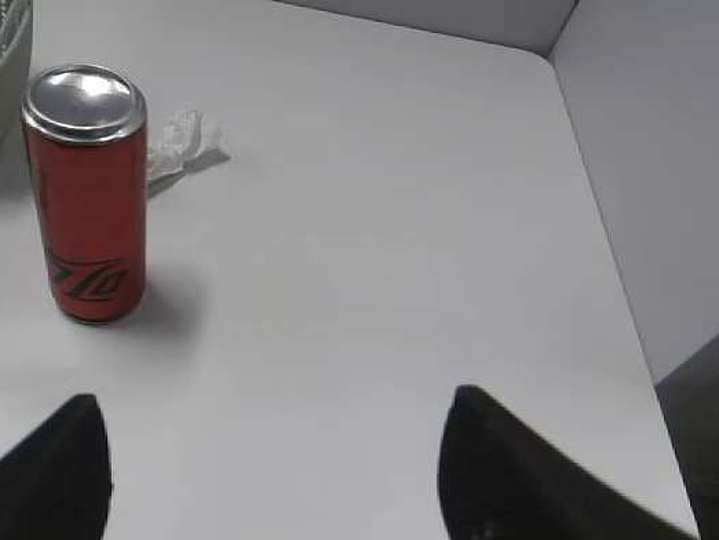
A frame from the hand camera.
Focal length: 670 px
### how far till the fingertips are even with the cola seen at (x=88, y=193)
8.2 inches

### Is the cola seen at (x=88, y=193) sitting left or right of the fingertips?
Left

